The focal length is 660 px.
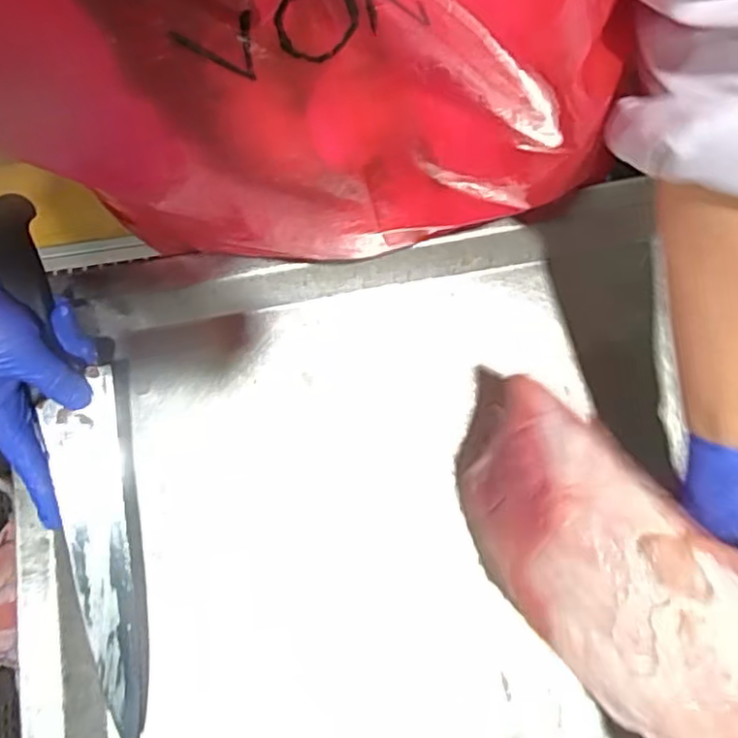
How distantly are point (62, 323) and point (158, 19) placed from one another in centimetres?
27.4

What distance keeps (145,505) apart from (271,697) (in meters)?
0.160

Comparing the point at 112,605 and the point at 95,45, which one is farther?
the point at 112,605

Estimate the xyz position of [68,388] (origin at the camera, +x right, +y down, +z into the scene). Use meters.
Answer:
(-0.192, 0.010, 0.421)

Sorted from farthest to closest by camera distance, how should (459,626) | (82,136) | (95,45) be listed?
(459,626) > (82,136) > (95,45)

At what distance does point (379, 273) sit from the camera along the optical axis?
52.8 cm

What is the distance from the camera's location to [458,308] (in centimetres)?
53.4

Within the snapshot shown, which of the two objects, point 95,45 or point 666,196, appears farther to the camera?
point 666,196

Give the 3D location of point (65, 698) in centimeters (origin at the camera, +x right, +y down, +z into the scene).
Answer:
(-20.0, 21.2, 46.3)

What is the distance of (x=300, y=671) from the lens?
50.5 centimetres

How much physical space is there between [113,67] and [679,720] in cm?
39.6

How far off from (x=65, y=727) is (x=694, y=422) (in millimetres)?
438

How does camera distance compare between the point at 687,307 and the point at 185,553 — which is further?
the point at 185,553

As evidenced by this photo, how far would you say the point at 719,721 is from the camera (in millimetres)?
350

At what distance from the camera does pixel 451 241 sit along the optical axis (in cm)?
51.6

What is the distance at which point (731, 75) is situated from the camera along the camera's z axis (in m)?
0.292

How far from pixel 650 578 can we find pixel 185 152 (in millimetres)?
311

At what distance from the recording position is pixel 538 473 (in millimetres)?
399

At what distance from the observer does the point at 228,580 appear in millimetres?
513

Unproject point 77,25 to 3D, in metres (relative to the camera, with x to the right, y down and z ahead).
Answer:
(-0.100, -0.117, 0.208)

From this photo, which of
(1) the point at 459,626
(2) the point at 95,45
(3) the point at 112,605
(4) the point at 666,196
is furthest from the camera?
(1) the point at 459,626

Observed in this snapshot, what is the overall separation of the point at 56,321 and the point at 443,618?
34.0cm

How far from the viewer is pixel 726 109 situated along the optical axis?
28.5 centimetres
